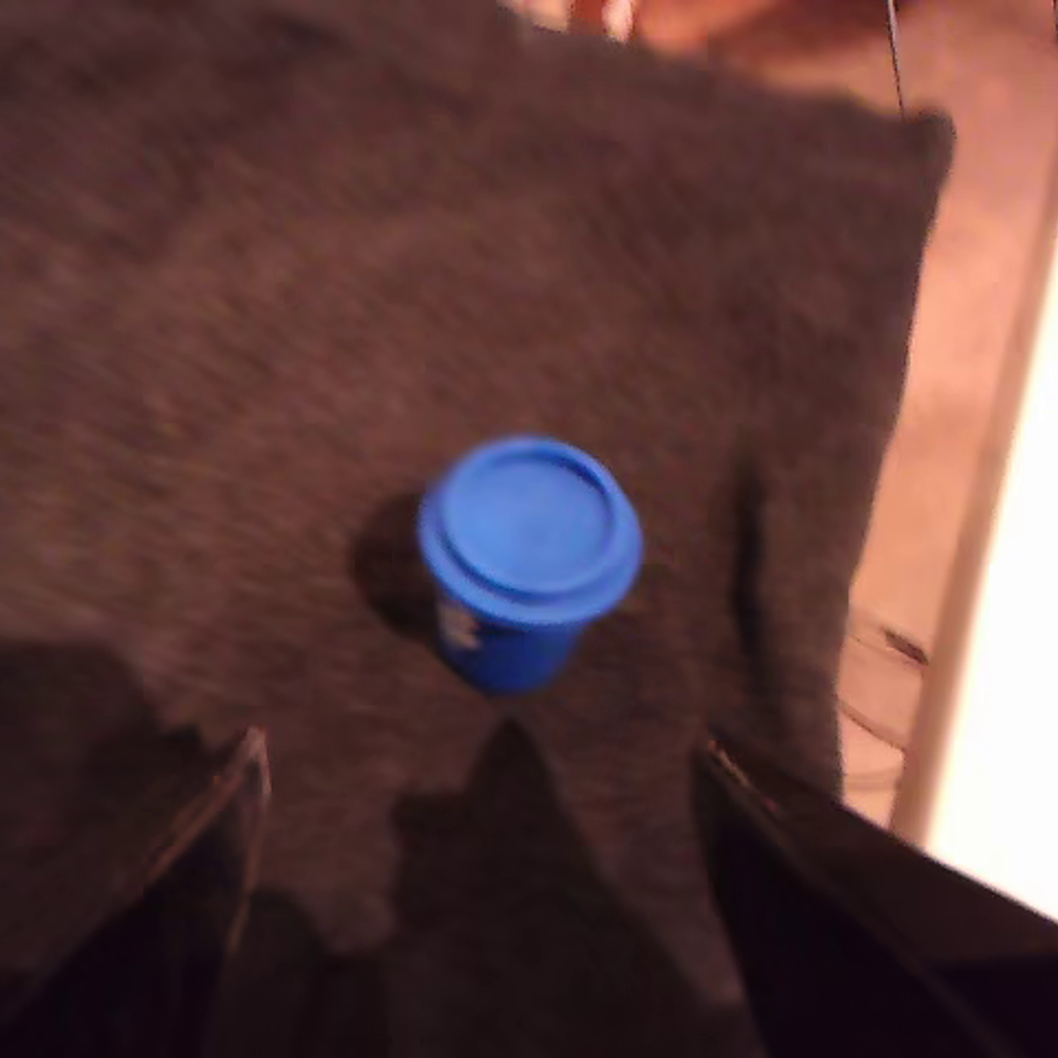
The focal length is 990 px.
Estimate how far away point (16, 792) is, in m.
0.168
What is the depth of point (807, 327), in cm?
24.4
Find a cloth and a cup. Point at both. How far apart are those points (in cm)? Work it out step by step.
Cloth: pixel (128, 303), depth ~ 23.7 cm
Cup: pixel (530, 534), depth ~ 15.9 cm
Difference across the image ~ 10.4 cm
Depth difference = 23.7 - 15.9 = 7.8 cm
Distance = sqrt(difference across the image**2 + depth difference**2) = sqrt(10.4**2 + 7.8**2) = 13.0 cm
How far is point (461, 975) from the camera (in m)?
0.153
